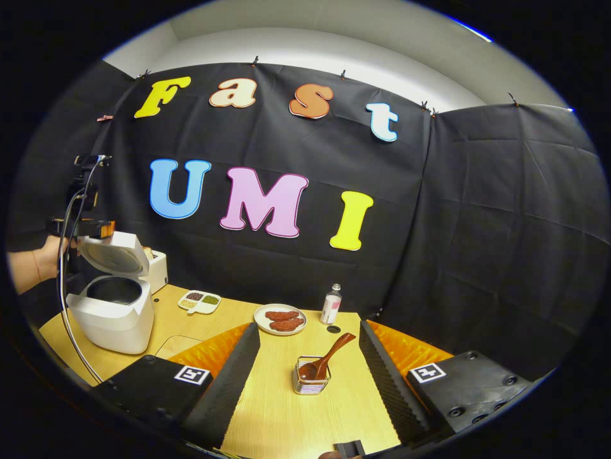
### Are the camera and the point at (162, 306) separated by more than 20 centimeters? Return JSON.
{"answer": true}

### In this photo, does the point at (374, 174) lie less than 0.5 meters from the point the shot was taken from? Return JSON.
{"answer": false}

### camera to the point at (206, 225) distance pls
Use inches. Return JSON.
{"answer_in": 33.5}

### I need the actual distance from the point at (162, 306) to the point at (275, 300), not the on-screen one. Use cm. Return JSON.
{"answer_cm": 54.3}

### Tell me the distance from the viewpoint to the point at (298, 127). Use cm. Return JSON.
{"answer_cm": 82.6}

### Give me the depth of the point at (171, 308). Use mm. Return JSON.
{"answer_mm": 614}

